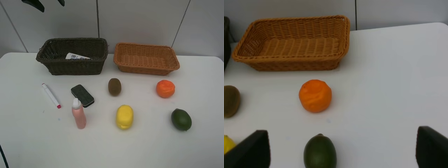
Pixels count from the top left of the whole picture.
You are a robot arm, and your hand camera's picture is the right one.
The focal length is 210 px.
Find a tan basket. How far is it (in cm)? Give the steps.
Position in the image: (344, 38)
Endpoints: (235, 47), (349, 41)
Apparent span = √((349 − 235)² + (47 − 41)²) = 114 px
True span ≈ 29.2 cm
Distance = focal length × true span ÷ apparent span = 210 × 29.2 ÷ 114 = 53.8 cm
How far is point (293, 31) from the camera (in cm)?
65.2
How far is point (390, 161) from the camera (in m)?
0.376
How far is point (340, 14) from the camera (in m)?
0.671
